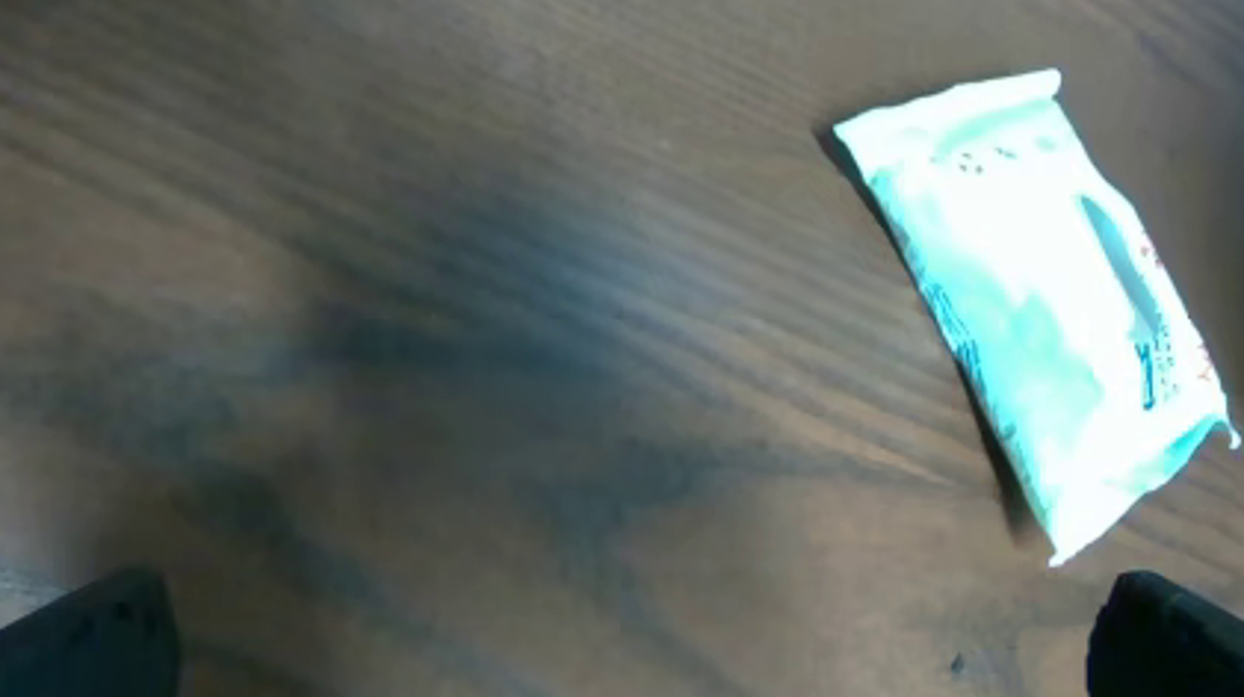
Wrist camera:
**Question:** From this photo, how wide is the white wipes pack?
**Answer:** 2.3 inches

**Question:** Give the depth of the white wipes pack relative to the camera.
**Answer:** 9.7 inches

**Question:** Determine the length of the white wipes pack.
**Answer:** 4.7 inches

